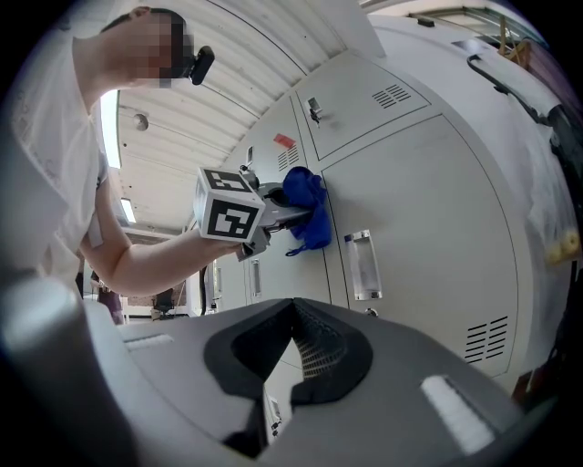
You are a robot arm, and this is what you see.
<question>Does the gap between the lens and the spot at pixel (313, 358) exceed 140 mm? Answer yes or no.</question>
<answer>No.</answer>
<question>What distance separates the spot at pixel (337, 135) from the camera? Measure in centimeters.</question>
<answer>25.7 cm.</answer>
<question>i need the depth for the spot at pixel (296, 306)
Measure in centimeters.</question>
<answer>9.6 cm.</answer>
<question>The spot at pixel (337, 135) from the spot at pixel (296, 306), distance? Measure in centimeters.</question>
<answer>32.6 cm.</answer>
